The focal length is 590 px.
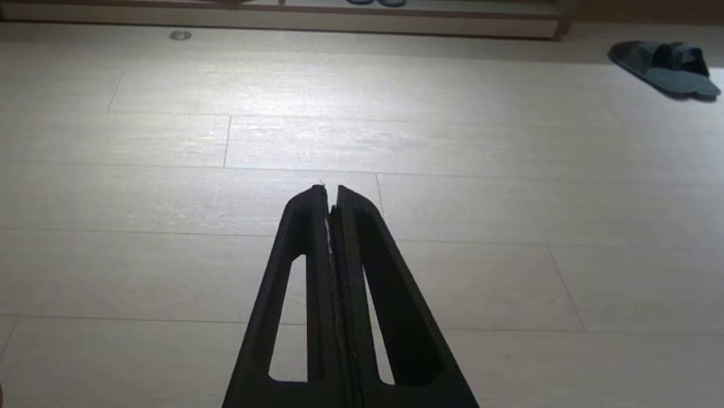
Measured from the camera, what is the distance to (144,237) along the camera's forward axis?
1018 millimetres

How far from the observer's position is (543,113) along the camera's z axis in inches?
58.64

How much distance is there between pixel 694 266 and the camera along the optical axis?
1.148 meters

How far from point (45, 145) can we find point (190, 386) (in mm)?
679

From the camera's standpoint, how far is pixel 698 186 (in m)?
1.340

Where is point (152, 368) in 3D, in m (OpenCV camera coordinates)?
(-0.310, 0.243, 0.828)

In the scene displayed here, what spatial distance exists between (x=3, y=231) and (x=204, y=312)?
421 mm

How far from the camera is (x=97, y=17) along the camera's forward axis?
159.0cm

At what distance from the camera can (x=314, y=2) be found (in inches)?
66.24

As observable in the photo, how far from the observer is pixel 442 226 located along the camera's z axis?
45.04 inches

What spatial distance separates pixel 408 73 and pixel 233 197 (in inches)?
25.67

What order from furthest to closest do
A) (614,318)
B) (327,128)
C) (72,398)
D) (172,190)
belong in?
(327,128)
(172,190)
(614,318)
(72,398)

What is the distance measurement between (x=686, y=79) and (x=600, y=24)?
358 mm

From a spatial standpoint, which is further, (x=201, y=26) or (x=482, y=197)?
(x=201, y=26)

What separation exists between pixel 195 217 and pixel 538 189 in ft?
2.274

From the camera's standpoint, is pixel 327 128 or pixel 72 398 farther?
pixel 327 128

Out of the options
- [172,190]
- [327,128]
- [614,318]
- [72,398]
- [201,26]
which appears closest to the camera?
[72,398]

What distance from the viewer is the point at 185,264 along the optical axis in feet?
3.237

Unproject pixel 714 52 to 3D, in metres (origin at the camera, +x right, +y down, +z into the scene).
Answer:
(0.988, -0.428, 1.840)

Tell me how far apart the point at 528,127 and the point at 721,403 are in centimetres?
70.9

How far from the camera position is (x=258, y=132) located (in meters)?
1.297

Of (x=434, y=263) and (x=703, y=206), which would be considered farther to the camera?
(x=703, y=206)

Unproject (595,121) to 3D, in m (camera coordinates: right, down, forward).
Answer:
(0.546, -0.193, 1.493)
